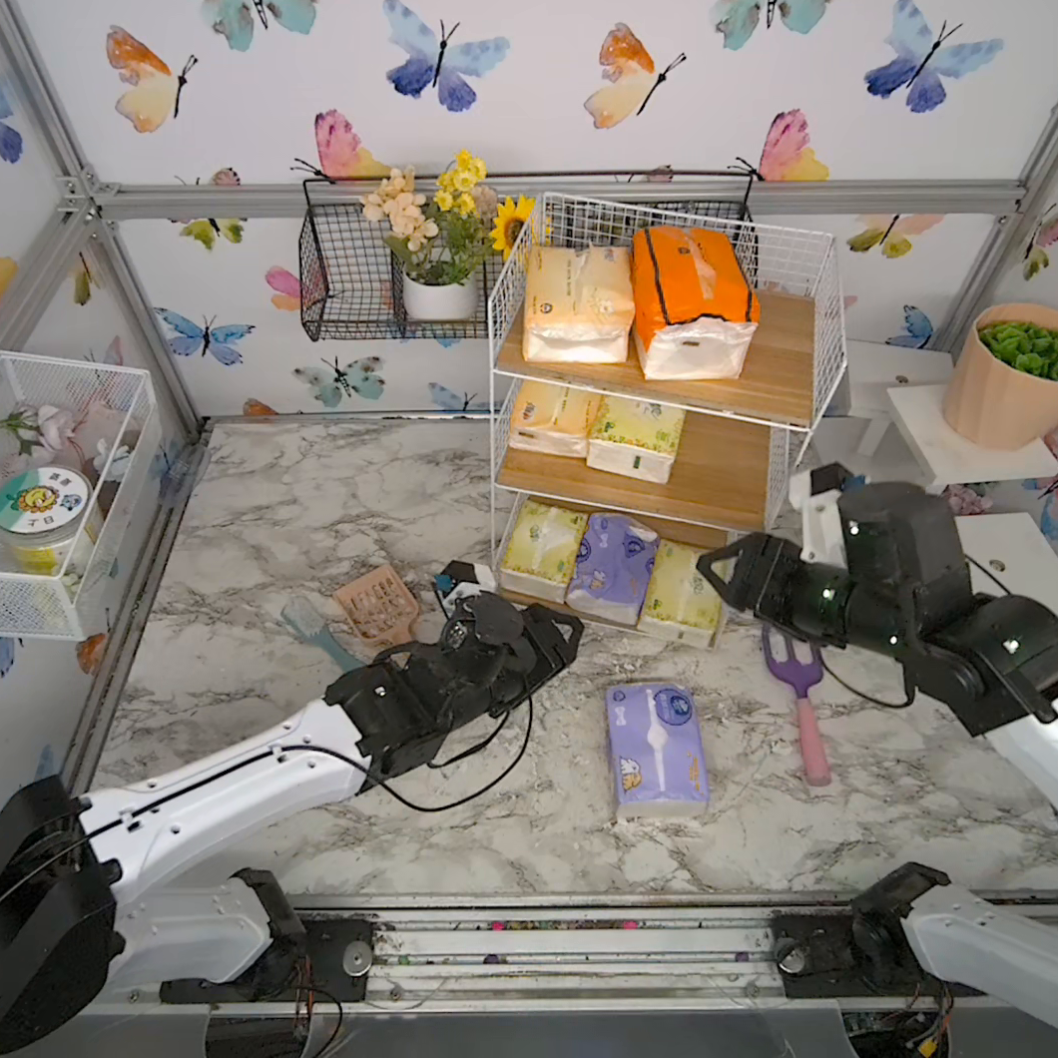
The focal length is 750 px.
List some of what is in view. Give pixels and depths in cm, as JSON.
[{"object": "orange tissue pack", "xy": [694, 309], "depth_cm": 65.6}, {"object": "yellow green tissue pack", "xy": [626, 437], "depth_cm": 80.0}, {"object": "white pot with flowers", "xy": [450, 225], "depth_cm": 86.7}, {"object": "pink pot green plant", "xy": [1020, 373], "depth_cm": 78.8}, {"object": "round green lidded jar", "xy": [37, 512], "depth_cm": 65.8}, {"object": "artificial pink rose stem", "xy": [44, 429], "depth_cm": 76.5}]
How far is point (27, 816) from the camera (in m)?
0.427
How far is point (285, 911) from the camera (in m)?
0.683
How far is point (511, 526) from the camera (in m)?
1.005
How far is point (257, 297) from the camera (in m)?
1.079
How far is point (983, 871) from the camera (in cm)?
80.3
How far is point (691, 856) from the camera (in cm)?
82.2
